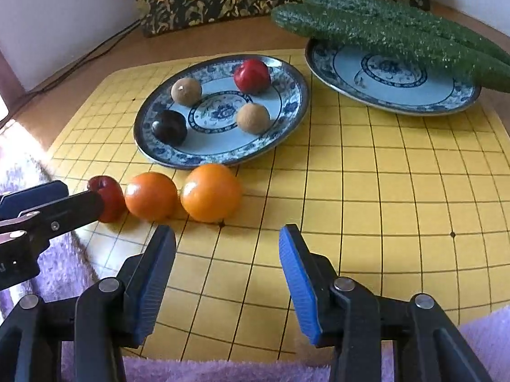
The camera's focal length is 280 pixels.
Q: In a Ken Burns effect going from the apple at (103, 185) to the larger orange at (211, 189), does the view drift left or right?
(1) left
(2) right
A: (2) right
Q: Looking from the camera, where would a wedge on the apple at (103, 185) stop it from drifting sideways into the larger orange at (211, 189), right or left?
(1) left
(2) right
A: (2) right
